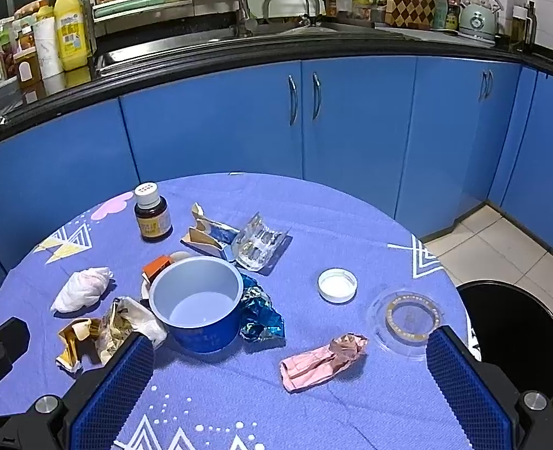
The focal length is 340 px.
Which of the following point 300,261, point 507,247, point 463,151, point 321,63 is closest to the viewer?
point 300,261

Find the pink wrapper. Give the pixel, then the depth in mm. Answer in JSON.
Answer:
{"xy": [322, 359], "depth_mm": 276}

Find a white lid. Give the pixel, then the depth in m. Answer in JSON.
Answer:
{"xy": [336, 284], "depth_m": 0.351}

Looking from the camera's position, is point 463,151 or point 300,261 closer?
point 300,261

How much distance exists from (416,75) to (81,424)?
96.8 cm

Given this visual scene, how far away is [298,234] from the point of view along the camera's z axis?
428 mm

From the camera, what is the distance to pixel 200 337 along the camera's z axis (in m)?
0.272

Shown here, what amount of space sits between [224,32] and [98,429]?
1.124 m

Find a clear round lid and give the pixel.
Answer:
(410, 317)

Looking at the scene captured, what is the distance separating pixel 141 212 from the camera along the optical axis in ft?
1.320

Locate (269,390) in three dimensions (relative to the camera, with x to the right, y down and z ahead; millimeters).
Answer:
(-7, 139, 263)

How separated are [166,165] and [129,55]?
0.469 m

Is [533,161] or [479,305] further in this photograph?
[533,161]

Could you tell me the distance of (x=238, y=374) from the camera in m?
0.276

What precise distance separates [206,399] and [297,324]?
114 millimetres

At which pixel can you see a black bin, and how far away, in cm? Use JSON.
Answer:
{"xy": [516, 345], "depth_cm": 42.2}

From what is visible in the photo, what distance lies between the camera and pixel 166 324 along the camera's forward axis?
26.7 centimetres

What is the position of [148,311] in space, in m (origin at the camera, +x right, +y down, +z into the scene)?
(-0.114, 0.076, 0.278)

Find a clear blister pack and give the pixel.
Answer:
[260, 241]

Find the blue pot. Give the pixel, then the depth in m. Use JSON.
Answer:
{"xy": [199, 301], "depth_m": 0.331}

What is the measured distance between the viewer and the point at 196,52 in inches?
22.71

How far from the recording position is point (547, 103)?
0.972 m

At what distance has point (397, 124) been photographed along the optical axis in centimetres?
87.0
